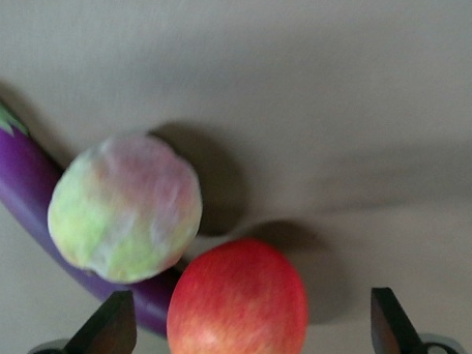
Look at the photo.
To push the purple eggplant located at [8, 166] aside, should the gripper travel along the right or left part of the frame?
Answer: left
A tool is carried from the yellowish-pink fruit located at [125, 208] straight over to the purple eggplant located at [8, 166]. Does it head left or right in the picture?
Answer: left
